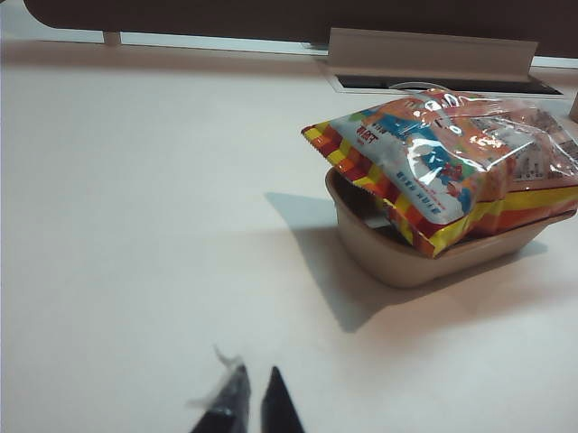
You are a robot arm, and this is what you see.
Q1. Give me the range from the camera to the spot at column 510, row 139. (Unit: centimeters)
A1. About 25.5 centimeters

Q2. Give me the range from the camera to the spot at column 276, row 220. (Unit: centimeters)
A2. About 32.9 centimeters

Q3. Give me the range from the camera to the spot at column 51, row 65. (Unit: centimeters)
A3. About 52.9 centimeters

